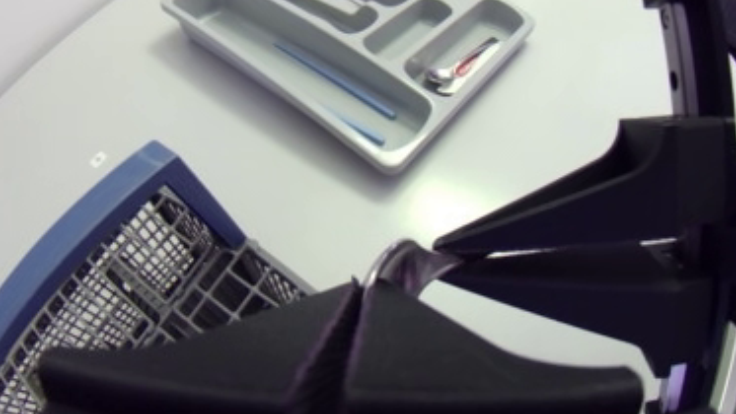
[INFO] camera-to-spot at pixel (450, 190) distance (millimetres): 392
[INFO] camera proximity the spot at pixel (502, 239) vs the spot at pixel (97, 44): spot at pixel (502, 239)
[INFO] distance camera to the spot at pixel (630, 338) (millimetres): 114
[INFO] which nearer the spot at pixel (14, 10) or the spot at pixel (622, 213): spot at pixel (622, 213)
